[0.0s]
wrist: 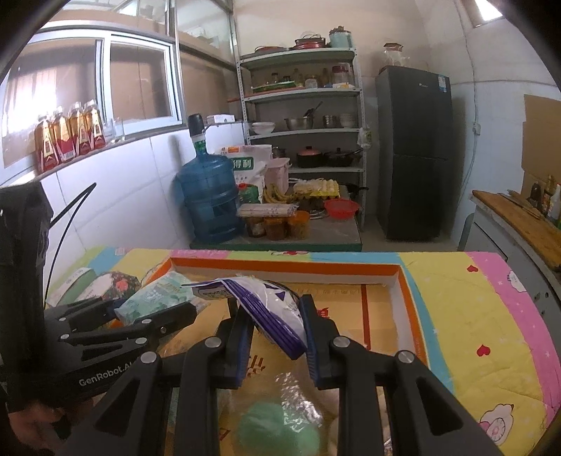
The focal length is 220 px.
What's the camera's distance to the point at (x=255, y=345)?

The depth is 18.5 cm.

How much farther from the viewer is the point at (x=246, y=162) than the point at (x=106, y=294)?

Depth difference is 101.5 cm.

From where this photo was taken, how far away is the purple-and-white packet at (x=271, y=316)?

Depth: 9.5 cm.

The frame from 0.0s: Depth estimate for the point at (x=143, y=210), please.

Roughly 71.4 cm from the viewpoint.

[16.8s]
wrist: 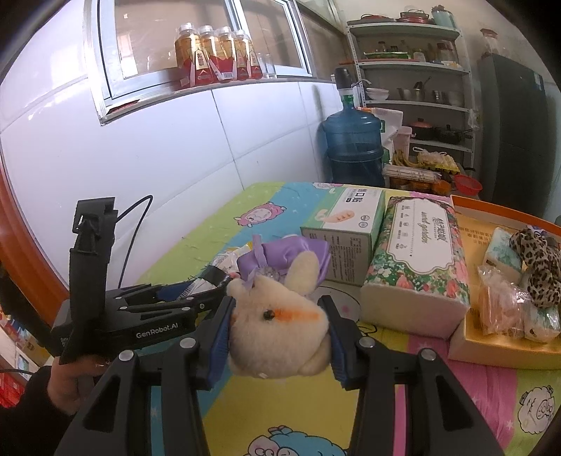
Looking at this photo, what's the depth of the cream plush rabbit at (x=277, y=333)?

Estimated at 8.1 cm.

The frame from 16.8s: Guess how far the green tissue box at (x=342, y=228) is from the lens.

17.3 cm, roughly.

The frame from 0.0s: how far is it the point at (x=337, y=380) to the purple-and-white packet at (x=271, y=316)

4.2 cm

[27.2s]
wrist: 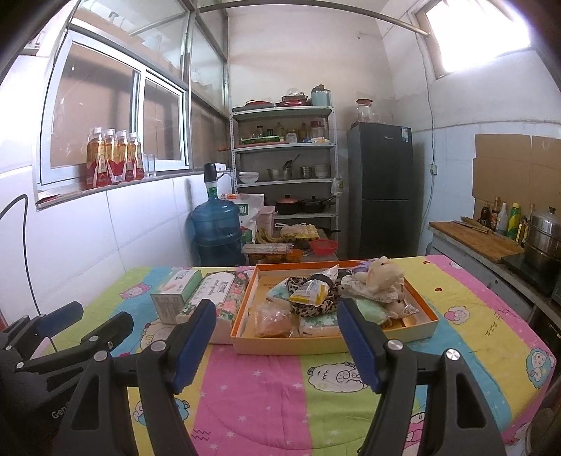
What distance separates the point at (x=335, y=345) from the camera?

That's 25.0 cm.

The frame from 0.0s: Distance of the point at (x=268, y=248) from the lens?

Looks like 93.4 cm.

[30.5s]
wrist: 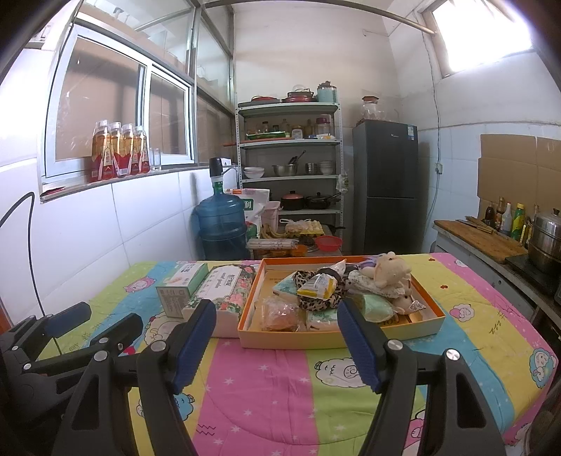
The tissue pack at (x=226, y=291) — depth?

About 30.5 cm from the camera.

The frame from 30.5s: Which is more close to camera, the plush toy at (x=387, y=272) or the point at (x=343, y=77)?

Closer: the plush toy at (x=387, y=272)

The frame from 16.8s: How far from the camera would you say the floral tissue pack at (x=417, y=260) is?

It's 13.2 cm away.

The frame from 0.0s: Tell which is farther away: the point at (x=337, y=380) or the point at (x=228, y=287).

The point at (x=228, y=287) sits farther back.

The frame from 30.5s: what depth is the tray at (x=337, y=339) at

It's roughly 25.0 cm from the lens.

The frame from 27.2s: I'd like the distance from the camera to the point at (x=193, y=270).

37.5 cm from the camera.

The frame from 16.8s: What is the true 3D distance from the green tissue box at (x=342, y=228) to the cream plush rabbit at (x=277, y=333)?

Roughly 11.8 cm.

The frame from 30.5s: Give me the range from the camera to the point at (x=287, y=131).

It's about 205.7 cm away.

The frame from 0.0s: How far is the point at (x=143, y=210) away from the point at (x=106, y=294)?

Approximately 65.0 cm.

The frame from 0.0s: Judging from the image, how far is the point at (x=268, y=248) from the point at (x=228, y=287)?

The distance is about 82.6 cm.

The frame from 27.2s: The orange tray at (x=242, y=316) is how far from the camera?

31.4 cm, roughly.

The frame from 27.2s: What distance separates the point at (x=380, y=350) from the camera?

7.1 cm, roughly.

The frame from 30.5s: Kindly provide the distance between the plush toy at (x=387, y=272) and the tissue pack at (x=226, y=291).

About 23.7 cm, straight-line.

